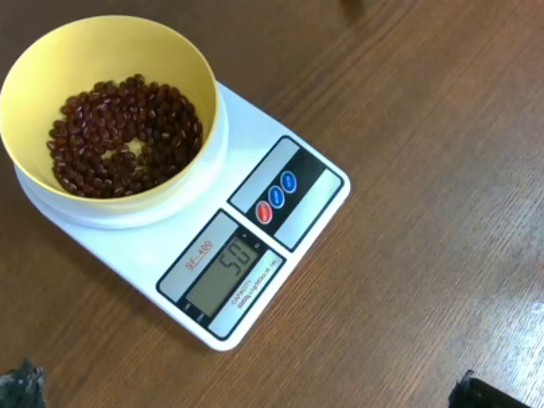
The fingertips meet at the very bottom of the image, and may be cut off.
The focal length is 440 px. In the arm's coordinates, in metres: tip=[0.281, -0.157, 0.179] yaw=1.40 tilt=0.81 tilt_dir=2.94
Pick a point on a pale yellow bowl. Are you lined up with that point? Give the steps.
Pale yellow bowl: at (104, 47)
Spot straight below the gripper: (240, 402)
Gap right in the image ≈ -0.090 m
Gap up in the image ≈ 0.213 m
Image right, in the arm's axes = (cos(yaw), sin(yaw)) = (cos(1.40), sin(1.40)) = (0.170, 0.985)
Image up, in the arm's axes = (-sin(yaw), cos(yaw)) = (-0.985, 0.170)
Move = gap right × image right + gap up × image up = -0.090 × (0.170, 0.985) + 0.213 × (-0.985, 0.170) = (-0.225, -0.052) m
New position = tip + move = (0.281, -0.157) + (-0.225, -0.052) = (0.056, -0.209) m
Distance to move = √((-0.225)² + (-0.052)²) = 0.231 m
Lined up (within 0.02 m)? 0.231 ≥ 0.02, so no
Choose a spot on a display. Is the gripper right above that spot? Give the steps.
Display: at (234, 260)
Spot straight below the gripper: (240, 402)
Gap right in the image ≈ -0.005 m
Gap up in the image ≈ 0.087 m
Image right, in the arm's axes = (cos(yaw), sin(yaw)) = (cos(1.40), sin(1.40)) = (0.170, 0.985)
Image up, in the arm's axes = (-sin(yaw), cos(yaw)) = (-0.985, 0.170)
Move = gap right × image right + gap up × image up = -0.005 × (0.170, 0.985) + 0.087 × (-0.985, 0.170) = (-0.087, 0.010) m
New position = tip + move = (0.281, -0.157) + (-0.087, 0.010) = (0.194, -0.147) m
Distance to move = √((-0.087)² + 0.010²) = 0.088 m
Lined up (within 0.02 m)? 0.088 ≥ 0.02, so no
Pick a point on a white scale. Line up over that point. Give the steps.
White scale: at (208, 251)
Spot straight below the gripper: (240, 402)
Gap right in the image ≈ -0.022 m
Gap up in the image ≈ 0.092 m
Image right, in the arm's axes = (cos(yaw), sin(yaw)) = (cos(1.40), sin(1.40)) = (0.170, 0.985)
Image up, in the arm's axes = (-sin(yaw), cos(yaw)) = (-0.985, 0.170)
Move = gap right × image right + gap up × image up = -0.022 × (0.170, 0.985) + 0.092 × (-0.985, 0.170) = (-0.094, -0.006) m
New position = tip + move = (0.281, -0.157) + (-0.094, -0.006) = (0.187, -0.163) m
Distance to move = √((-0.094)² + (-0.006)²) = 0.094 m
Lined up already (within 0.02 m)? 0.094 ≥ 0.02, so no
